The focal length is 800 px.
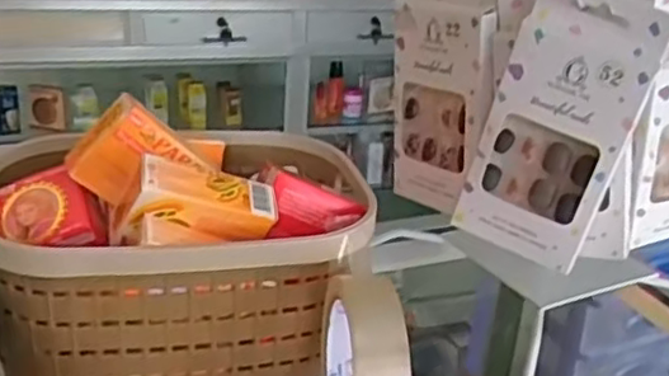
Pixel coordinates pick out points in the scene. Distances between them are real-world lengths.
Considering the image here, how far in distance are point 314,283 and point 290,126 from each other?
4.814 ft

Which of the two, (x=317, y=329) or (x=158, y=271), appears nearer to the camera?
(x=158, y=271)

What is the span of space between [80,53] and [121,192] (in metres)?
1.428

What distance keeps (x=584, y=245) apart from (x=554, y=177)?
4.3 cm

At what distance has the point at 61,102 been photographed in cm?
172.9

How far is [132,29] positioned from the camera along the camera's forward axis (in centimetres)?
168.3

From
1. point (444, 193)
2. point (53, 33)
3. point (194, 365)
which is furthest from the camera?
point (53, 33)

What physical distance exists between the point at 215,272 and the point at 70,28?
147.8cm

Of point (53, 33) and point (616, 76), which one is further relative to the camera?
point (53, 33)

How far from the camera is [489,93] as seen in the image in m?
0.423

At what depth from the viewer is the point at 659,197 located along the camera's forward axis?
444 millimetres

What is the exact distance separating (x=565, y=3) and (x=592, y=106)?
2.04 inches

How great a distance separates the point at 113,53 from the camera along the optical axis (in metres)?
1.731

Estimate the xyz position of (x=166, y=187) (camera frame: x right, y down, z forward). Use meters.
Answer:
(-0.085, 0.000, 0.407)

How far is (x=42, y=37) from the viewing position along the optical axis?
5.760 feet

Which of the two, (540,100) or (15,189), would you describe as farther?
(15,189)

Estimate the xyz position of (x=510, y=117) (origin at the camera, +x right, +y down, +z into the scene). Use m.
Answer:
(0.091, -0.036, 0.414)

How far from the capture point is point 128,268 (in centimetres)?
39.1

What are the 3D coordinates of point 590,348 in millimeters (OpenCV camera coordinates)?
(232, 146, 726)

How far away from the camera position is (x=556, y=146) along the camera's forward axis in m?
0.410

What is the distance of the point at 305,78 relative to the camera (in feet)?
6.114

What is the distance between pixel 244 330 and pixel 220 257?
0.157 feet

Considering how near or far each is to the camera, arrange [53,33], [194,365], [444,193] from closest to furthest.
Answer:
[194,365] < [444,193] < [53,33]
